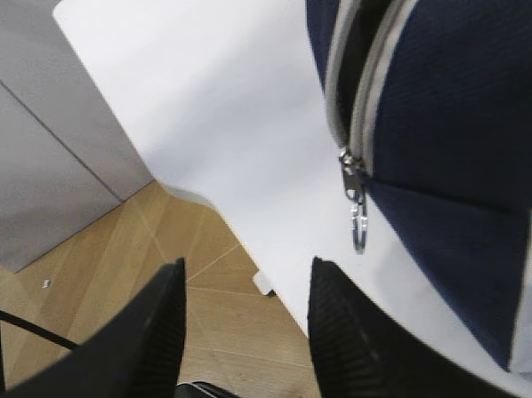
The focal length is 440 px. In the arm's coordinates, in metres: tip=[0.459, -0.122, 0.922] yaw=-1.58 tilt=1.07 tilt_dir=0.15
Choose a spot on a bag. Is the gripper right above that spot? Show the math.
Bag: pixel (426, 79)
Going straight down, the gripper lands at: (308, 384)
Offset right in the picture ≈ 0.056 m
Offset up in the picture ≈ 0.038 m
Picture right, in the arm's axes = (cos(yaw), sin(yaw)) = (cos(-1.58), sin(-1.58)) = (-0.009, -1.000)
Picture up, in the arm's axes = (-sin(yaw), cos(yaw)) = (1.000, -0.009)
Move = offset right × picture right + offset up × picture up = 0.056 × (-0.009, -1.000) + 0.038 × (1.000, -0.009) = (0.037, -0.056) m
Target = tip + move = (0.459, -0.122) + (0.037, -0.056) = (0.496, -0.178) m
Length of the move = √(0.037² + (-0.056)²) = 0.067 m
Lined up (within 0.02 m)? 0.067 ≥ 0.02, so no
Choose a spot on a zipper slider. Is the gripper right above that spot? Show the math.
Zipper slider: pixel (350, 166)
Going straight down, the gripper lands at: (308, 384)
Offset right in the picture ≈ 0.036 m
Offset up in the picture ≈ 0.053 m
Picture right, in the arm's axes = (cos(yaw), sin(yaw)) = (cos(-1.58), sin(-1.58)) = (-0.009, -1.000)
Picture up, in the arm's axes = (-sin(yaw), cos(yaw)) = (1.000, -0.009)
Move = offset right × picture right + offset up × picture up = 0.036 × (-0.009, -1.000) + 0.053 × (1.000, -0.009) = (0.053, -0.036) m
Target = tip + move = (0.459, -0.122) + (0.053, -0.036) = (0.512, -0.158) m
Length of the move = √(0.053² + (-0.036)²) = 0.064 m
Lined up (within 0.02 m)? 0.064 ≥ 0.02, so no
